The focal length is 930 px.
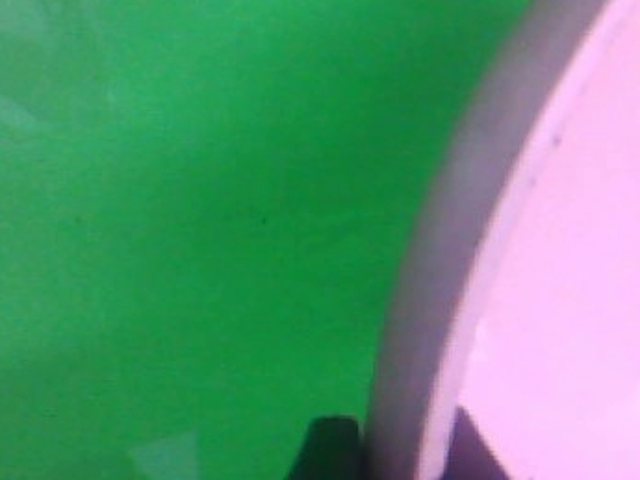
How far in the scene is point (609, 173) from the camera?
0.120m

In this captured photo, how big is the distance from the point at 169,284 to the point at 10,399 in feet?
0.150

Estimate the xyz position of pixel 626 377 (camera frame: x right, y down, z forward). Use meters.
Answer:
(0.044, 0.020, 0.131)

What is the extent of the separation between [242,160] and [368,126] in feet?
0.134

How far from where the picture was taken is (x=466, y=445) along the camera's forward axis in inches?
3.75

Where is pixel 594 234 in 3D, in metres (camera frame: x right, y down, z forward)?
(0.036, -0.001, 0.121)

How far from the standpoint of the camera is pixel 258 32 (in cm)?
23.3

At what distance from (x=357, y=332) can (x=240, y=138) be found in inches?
2.89

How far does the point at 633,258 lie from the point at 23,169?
139mm

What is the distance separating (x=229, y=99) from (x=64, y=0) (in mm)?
46

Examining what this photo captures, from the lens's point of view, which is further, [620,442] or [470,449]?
[620,442]

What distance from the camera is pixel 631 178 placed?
12.3cm

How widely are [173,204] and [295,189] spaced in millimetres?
36

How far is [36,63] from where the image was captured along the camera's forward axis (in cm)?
20.6

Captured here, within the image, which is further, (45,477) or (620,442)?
(45,477)

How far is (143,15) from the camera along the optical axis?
0.216 meters

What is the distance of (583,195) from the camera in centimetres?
11.8

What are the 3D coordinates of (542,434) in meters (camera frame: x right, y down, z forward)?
(0.030, 0.026, 0.124)

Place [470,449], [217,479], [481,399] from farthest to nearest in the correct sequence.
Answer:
[217,479], [481,399], [470,449]

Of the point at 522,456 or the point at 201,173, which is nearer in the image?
the point at 522,456

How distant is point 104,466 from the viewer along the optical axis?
240mm

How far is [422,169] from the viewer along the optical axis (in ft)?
0.906

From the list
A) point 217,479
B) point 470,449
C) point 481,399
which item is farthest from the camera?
point 217,479
